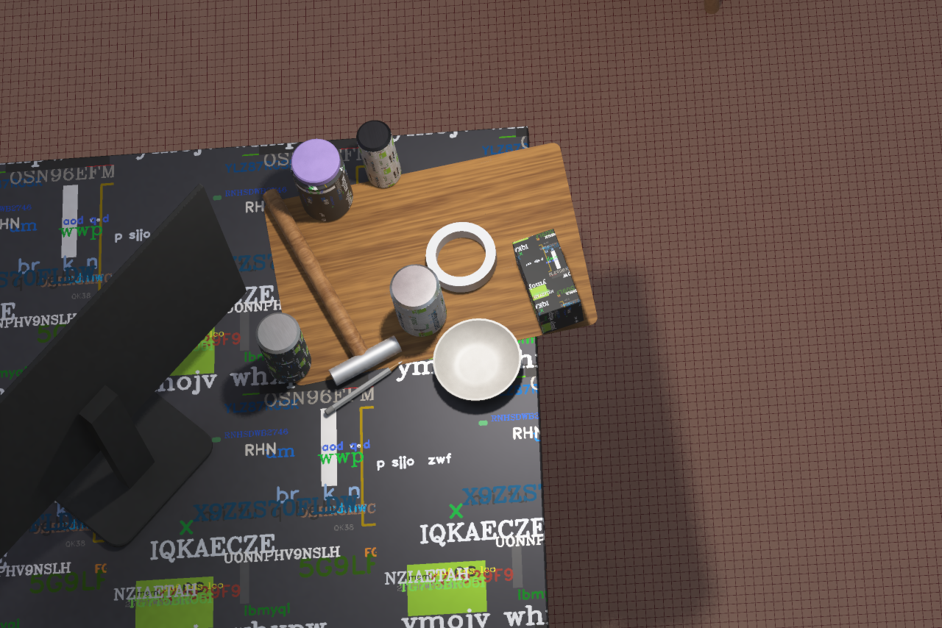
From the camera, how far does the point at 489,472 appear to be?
14.707 ft

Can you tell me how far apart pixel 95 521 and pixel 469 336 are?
0.617 m

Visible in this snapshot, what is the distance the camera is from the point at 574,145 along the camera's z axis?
5.565m

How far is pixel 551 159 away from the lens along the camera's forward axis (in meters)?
4.672

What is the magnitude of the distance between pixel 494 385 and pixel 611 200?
1.058 meters

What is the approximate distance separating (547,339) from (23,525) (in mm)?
1339

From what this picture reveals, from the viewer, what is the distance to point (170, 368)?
14.568ft

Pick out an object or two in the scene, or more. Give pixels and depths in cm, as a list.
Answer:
- pencil [360,389]: 454.4 cm
- monitor [107,383]: 429.7 cm

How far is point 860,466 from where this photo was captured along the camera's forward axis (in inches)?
207.47

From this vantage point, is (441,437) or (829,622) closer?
(441,437)

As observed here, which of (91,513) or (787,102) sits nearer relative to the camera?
(91,513)

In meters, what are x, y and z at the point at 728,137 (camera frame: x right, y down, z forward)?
(0.468, -0.321, 5.541)

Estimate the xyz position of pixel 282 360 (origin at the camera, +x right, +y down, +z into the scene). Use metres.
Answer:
(-0.276, 0.069, 4.485)

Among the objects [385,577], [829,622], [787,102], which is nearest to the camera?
[385,577]

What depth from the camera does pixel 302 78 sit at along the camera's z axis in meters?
5.675

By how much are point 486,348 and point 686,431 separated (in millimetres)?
862

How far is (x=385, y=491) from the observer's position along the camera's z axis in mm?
4487

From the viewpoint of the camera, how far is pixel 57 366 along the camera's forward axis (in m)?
4.139
